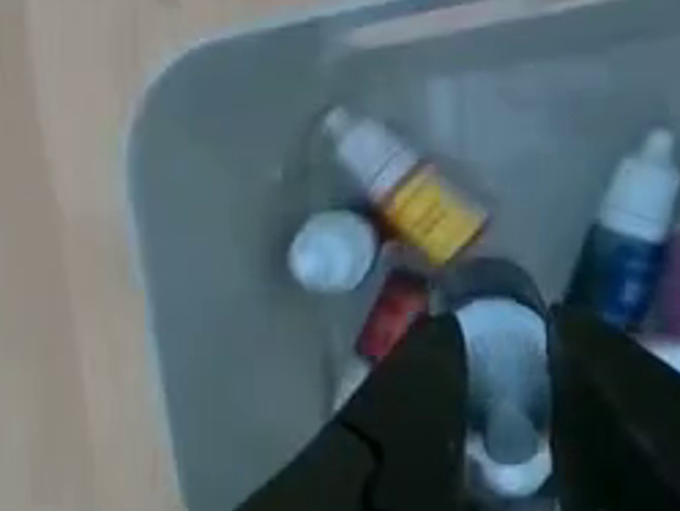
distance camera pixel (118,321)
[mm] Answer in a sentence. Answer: That's 259 mm.
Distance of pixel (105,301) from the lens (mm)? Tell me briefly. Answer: 260 mm or so.
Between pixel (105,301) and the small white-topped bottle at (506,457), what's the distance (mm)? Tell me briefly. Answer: Looks like 178 mm.
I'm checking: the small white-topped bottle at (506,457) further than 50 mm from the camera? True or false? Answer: true
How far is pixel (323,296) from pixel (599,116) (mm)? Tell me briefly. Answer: Around 82 mm, point to point.
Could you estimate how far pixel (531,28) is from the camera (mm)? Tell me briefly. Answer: 207 mm or so.
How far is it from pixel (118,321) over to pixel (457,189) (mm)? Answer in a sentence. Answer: It comes to 105 mm.
